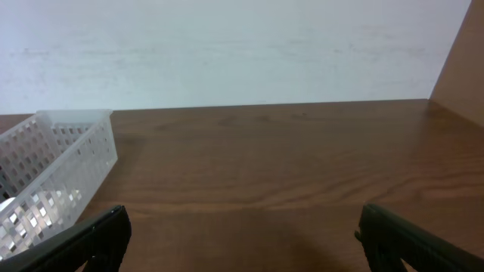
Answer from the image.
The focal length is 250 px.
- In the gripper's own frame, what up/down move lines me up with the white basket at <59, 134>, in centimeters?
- down 9.3 cm
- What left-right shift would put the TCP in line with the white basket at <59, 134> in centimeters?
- left 29.5 cm
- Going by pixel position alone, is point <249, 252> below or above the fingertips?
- below
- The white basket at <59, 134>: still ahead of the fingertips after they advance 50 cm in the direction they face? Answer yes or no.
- no
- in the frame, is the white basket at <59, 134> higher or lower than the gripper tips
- higher
